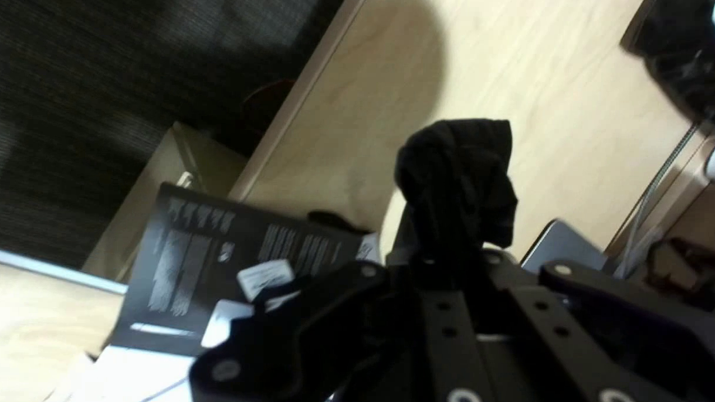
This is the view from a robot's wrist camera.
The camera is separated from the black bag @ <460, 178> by 13.8cm.
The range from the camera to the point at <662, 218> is 62.6cm.
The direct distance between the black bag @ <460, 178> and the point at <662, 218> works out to 64.0cm.
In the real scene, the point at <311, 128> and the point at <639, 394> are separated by 27.8cm, point to point.
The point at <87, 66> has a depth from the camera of 89.4cm.
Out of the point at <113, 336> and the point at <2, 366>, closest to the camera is the point at <113, 336>.
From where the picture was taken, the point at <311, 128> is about 32.3cm away.
